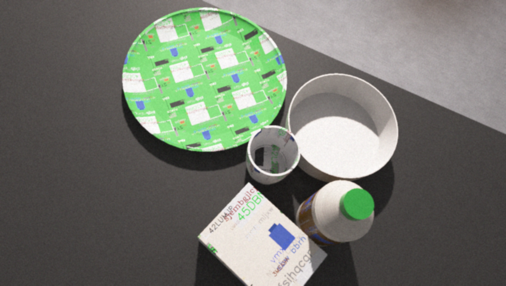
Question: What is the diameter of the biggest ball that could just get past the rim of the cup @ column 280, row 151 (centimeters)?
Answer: 6

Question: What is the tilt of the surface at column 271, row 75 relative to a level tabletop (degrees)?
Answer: 26

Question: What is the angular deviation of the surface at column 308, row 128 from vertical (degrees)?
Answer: 90

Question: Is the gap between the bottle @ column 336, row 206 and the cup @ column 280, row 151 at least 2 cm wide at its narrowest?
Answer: Yes

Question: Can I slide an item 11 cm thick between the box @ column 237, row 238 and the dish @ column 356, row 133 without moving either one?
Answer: No

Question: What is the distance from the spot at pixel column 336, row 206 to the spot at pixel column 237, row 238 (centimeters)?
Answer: 12

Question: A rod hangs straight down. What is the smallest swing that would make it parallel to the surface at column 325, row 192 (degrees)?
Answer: 36

